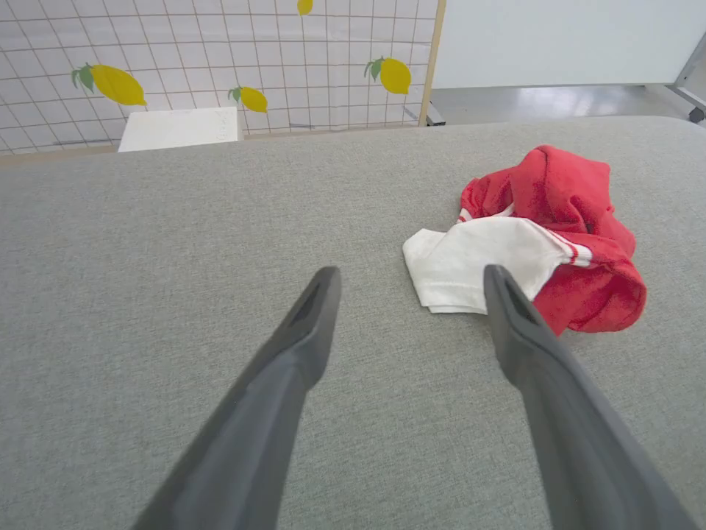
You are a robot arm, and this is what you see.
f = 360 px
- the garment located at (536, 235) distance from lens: 8.0 in
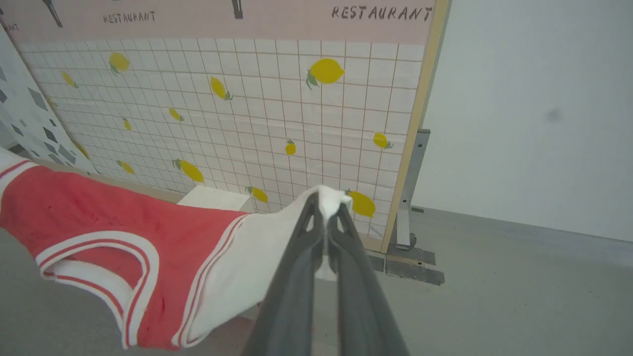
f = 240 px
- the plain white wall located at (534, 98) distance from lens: 23.0 in
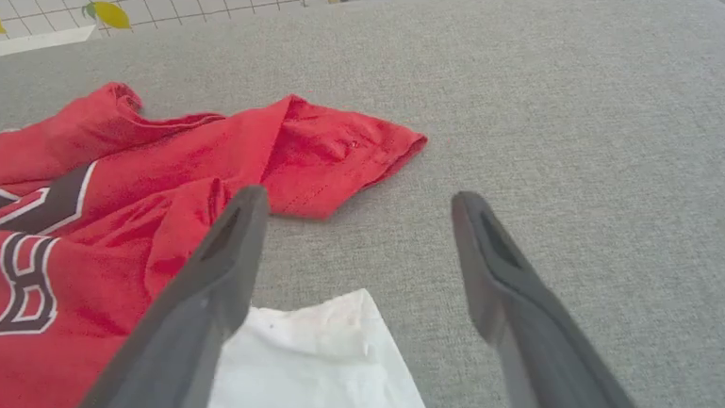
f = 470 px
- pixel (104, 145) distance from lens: 9.3 in
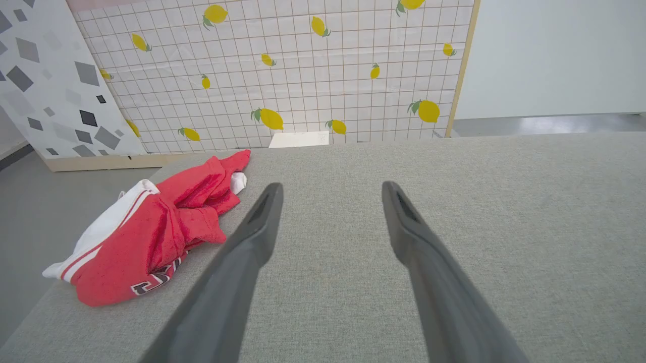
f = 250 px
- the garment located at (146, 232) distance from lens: 9.2 in
